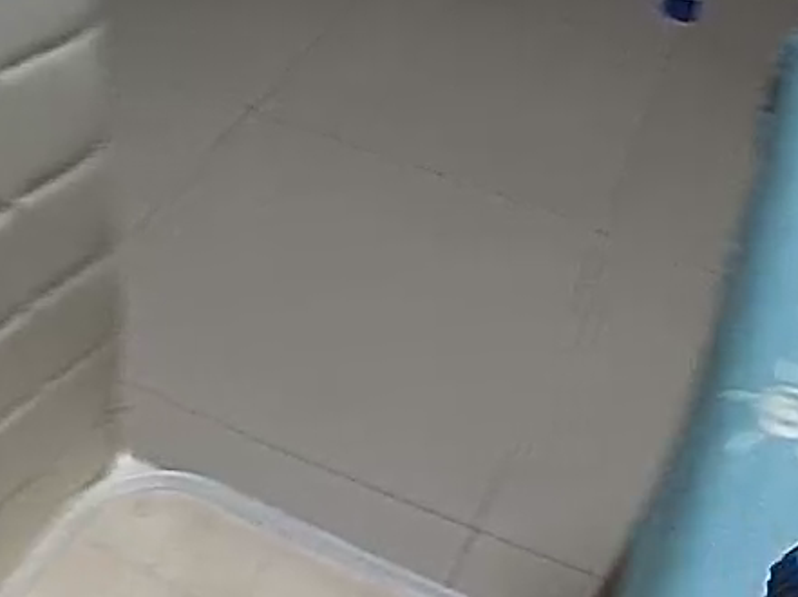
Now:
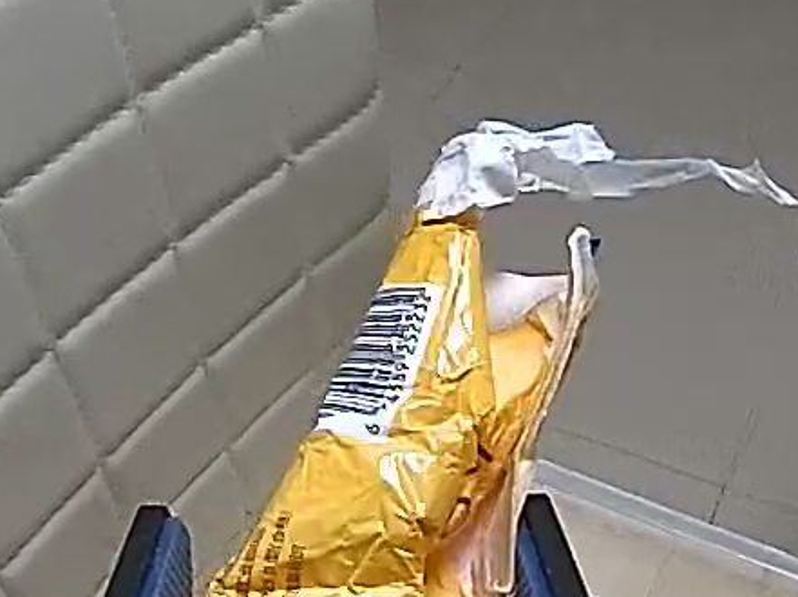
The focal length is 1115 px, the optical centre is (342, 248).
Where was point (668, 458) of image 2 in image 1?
[422, 500]
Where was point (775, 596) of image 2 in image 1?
out of view
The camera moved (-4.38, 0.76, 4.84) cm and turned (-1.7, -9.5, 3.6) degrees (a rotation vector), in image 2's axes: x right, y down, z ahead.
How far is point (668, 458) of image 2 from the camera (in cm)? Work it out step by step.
Same point in image 1: (422, 500)
Lens distortion: too large to triangulate
Estimated depth ~ 116.8 cm
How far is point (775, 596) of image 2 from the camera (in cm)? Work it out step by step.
Same point in image 1: out of view, so can't triangulate
Estimated depth ~ 40.2 cm
